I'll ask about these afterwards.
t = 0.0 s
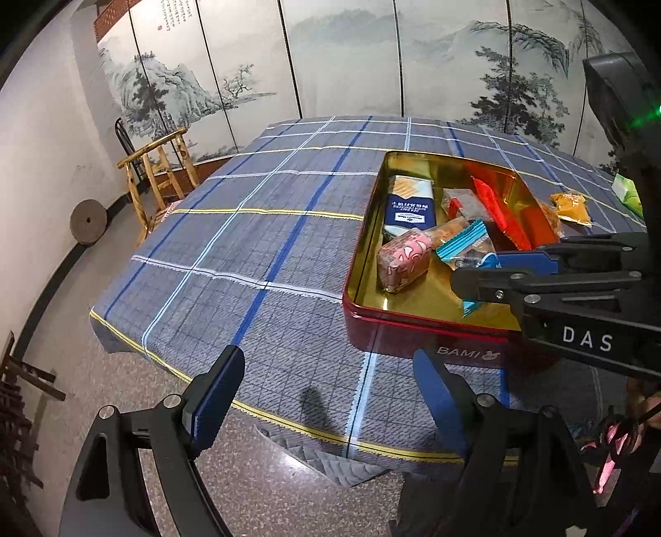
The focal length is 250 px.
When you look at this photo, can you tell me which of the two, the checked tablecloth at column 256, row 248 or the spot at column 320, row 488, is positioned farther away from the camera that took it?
The spot at column 320, row 488.
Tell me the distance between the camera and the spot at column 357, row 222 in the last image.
26.9 centimetres.
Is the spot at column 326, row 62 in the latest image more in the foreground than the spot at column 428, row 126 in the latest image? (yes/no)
No.
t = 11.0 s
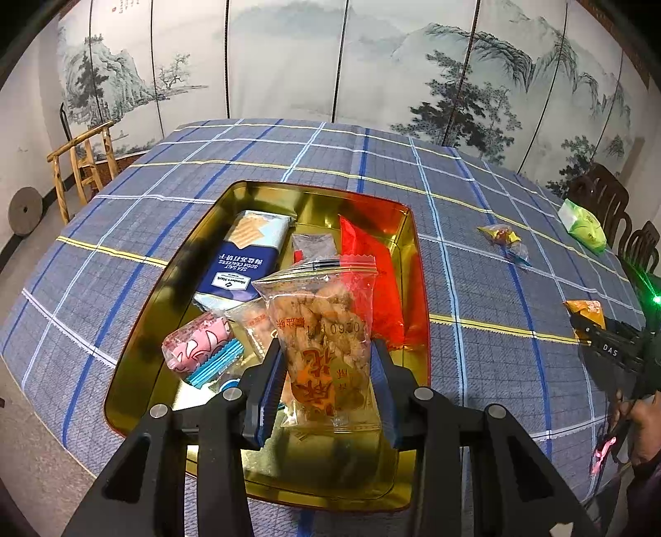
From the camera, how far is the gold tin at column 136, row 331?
12.0 centimetres.
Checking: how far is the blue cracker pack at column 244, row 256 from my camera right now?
20.6 centimetres.
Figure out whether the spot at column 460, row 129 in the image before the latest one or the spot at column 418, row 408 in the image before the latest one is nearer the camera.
The spot at column 418, row 408 in the image before the latest one.
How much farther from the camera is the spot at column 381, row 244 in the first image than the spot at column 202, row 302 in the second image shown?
5.6 centimetres.
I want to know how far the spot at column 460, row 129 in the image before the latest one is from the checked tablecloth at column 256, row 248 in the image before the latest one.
56.6 centimetres.
